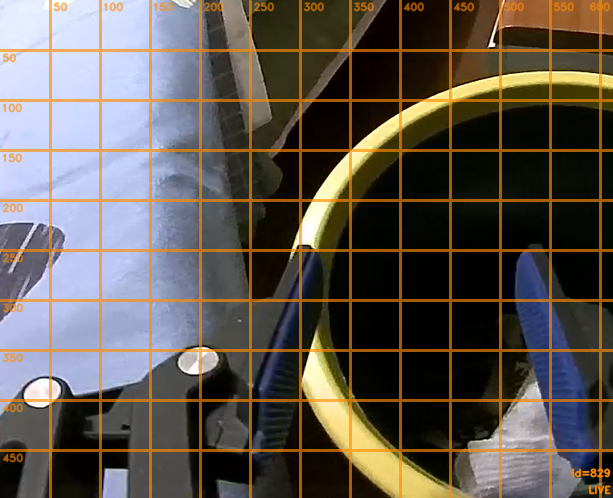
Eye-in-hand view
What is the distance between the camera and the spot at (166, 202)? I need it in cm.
approx. 20.3 cm
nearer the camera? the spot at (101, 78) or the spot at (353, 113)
the spot at (101, 78)
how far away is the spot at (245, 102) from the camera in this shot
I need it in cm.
approx. 59.5 cm
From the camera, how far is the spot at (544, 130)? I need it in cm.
approx. 26.2 cm
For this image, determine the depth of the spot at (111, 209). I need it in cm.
approx. 20.3 cm
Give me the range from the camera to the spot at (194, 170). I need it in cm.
approx. 22.3 cm
